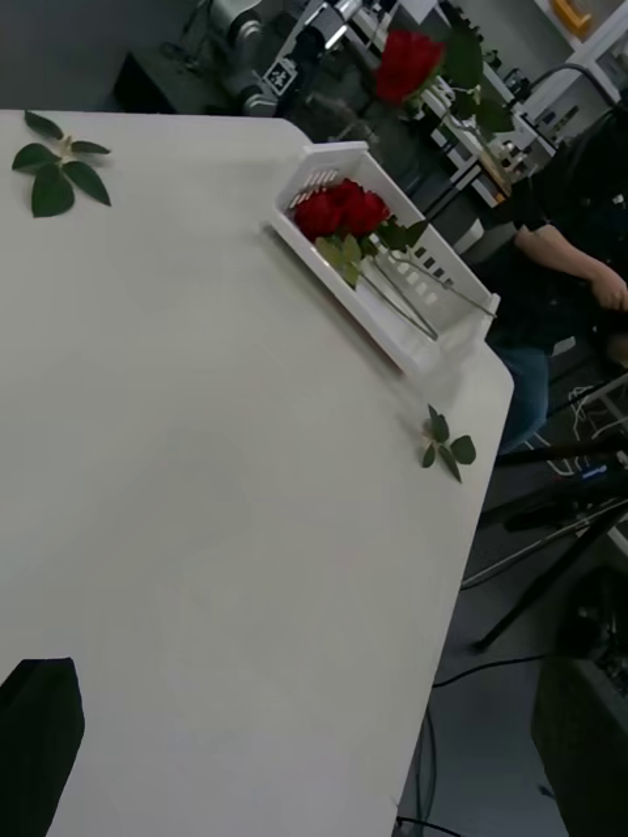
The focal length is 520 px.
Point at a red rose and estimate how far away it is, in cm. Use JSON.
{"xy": [314, 216], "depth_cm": 76.5}
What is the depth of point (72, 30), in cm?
219.8
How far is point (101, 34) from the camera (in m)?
2.34
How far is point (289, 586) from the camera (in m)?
0.45
